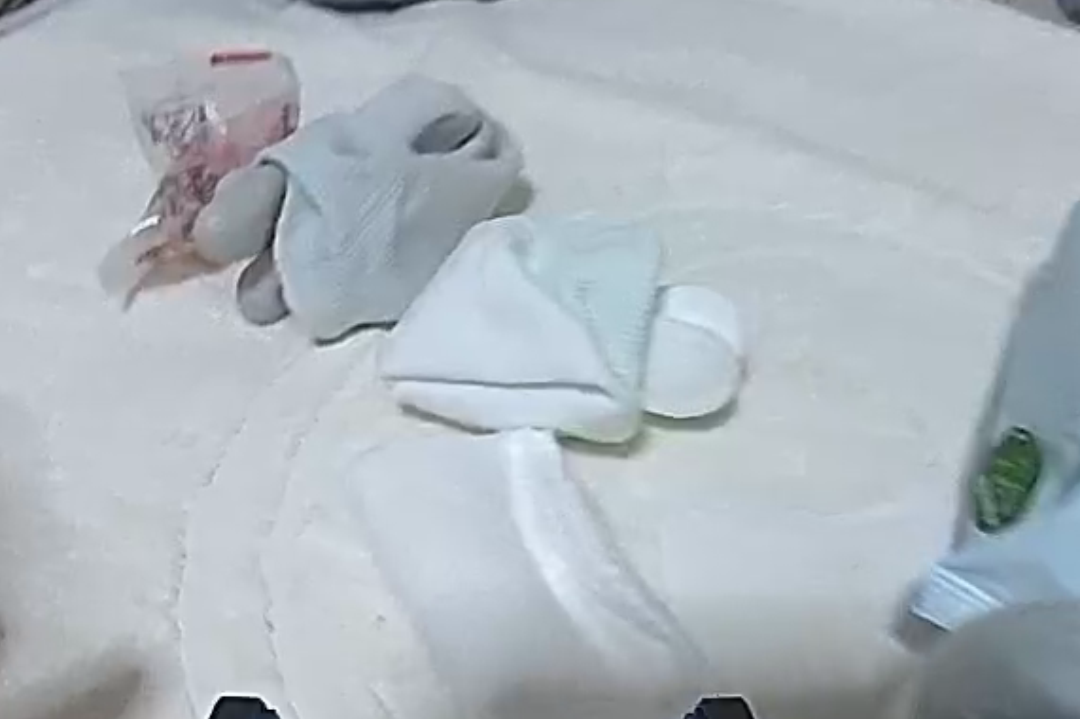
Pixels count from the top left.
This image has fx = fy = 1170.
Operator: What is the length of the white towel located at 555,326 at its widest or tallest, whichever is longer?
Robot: 78mm.
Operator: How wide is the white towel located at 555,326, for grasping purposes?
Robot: 50mm.
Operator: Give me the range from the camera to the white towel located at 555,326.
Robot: 250mm.
